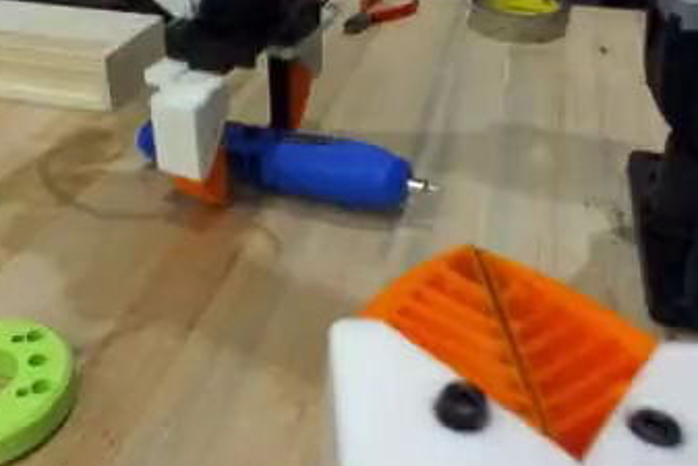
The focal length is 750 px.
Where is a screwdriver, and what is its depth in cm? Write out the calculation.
Pixel: (311, 166)
Endpoints: (323, 200), (333, 140)
Span in the image = sqrt((333 - 323)^2 + (200 - 140)^2) = 61 px
Real span ≈ 4.1 cm
Depth = focal length * real span / span in the image = 750 * 4.1 / 61 = 50.4 cm
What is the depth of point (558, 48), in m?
0.780
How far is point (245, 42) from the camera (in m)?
0.461
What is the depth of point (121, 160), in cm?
58.6
